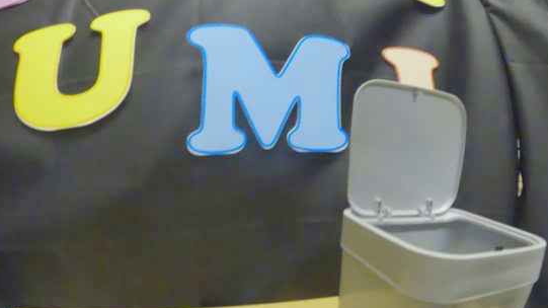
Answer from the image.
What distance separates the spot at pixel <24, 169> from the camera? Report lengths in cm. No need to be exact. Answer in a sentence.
Looking through the camera, the spot at pixel <24, 169> is about 46 cm away.

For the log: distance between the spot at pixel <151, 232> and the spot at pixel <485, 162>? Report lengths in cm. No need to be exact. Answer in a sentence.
The straight-line distance between the spot at pixel <151, 232> and the spot at pixel <485, 162> is 69 cm.

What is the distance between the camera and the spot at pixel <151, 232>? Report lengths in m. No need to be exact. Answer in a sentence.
The camera is separated from the spot at pixel <151, 232> by 0.53 m.

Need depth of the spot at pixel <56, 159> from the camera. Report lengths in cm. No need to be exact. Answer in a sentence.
From the viewpoint of this photo, the spot at pixel <56, 159> is 48 cm away.

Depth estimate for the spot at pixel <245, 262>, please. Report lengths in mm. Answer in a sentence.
The spot at pixel <245, 262> sits 573 mm from the camera.

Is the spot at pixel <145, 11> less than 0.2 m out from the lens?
No

